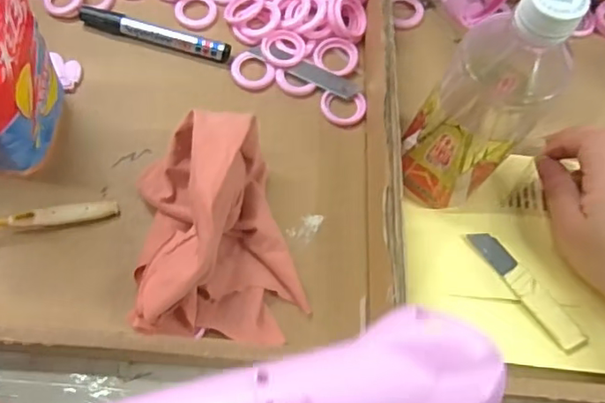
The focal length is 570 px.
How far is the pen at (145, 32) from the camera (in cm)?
49.7
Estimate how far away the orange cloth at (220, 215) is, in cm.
39.6
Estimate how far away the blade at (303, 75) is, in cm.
48.2
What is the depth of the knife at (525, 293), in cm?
41.8
